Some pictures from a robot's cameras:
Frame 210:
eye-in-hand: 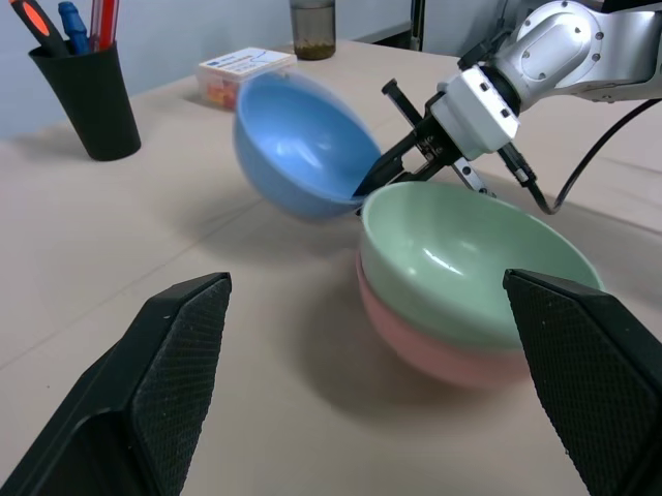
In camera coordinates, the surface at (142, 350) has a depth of 6.3 cm.
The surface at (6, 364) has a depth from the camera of 27.5 cm.
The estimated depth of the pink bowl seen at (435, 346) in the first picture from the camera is 19.5 cm.
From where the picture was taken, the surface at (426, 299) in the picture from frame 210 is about 18.5 cm away.
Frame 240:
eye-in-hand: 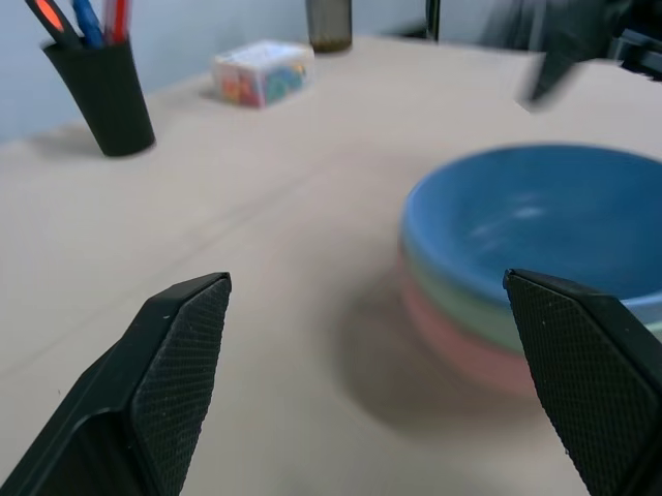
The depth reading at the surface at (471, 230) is 25.5 cm.
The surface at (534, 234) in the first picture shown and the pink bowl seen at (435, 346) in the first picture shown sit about 11.8 cm from each other.
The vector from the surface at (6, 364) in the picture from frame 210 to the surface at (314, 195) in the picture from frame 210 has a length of 24.1 cm.
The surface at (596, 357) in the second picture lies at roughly 6.8 cm from the camera.
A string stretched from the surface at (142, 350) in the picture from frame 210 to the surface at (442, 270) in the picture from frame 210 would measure 24.5 cm.
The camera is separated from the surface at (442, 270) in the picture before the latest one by 28.4 cm.
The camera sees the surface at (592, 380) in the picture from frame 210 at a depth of 6.8 cm.
